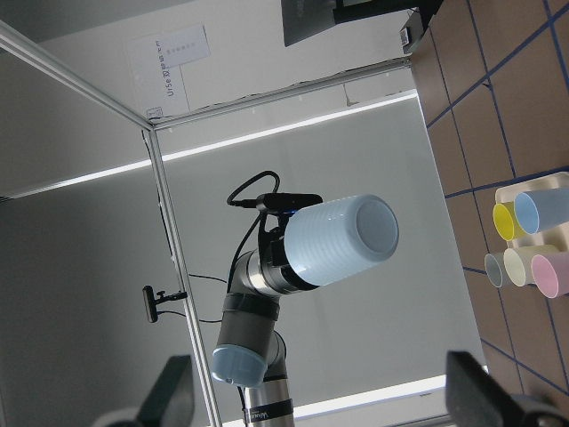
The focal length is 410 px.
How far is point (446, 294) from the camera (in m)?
2.472
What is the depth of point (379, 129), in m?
2.544
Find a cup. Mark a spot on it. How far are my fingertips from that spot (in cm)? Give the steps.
Where the fingertips would meet: pixel (316, 363), depth ≈ 16.0 cm
Cup: pixel (542, 209), depth ≈ 68.4 cm
Ahead = object depth - fingertip depth = 68.4 - 16.0 = 52.4 cm
Right of the fingertips ≈ 41.5 cm
Down from the fingertips ≈ -6.7 cm
Straight-line distance = √(ahead² + right² + down²) = √(52.4² + 41.5² + (-6.7)²) = 67.2 cm
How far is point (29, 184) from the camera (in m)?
2.656
